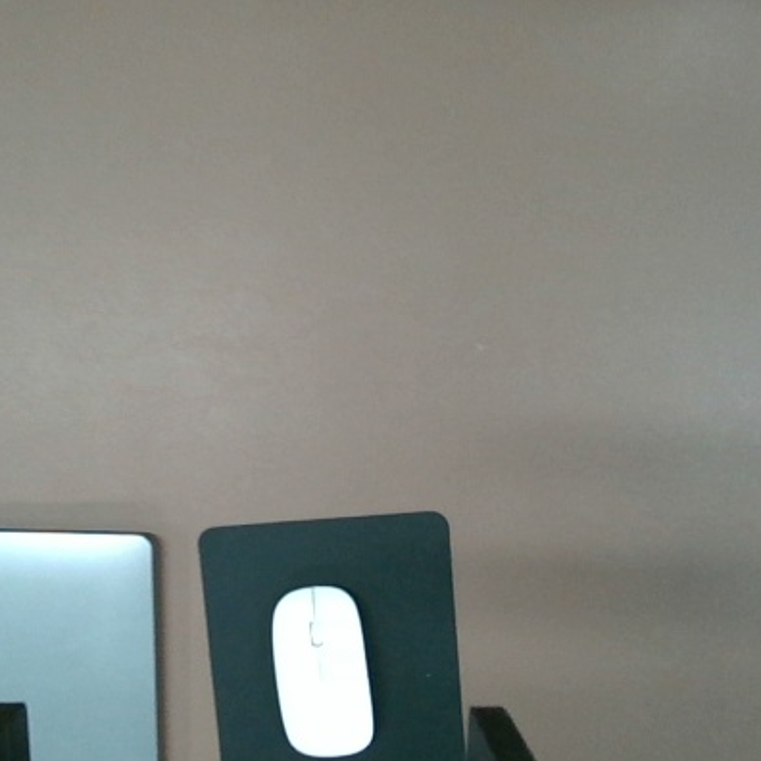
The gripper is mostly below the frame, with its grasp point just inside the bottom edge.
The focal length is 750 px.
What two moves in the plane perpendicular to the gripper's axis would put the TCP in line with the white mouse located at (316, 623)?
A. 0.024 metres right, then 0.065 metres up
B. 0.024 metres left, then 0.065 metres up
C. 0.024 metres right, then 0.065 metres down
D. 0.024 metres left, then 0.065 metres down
C.
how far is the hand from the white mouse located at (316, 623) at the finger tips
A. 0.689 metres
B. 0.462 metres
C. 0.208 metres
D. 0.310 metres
D.
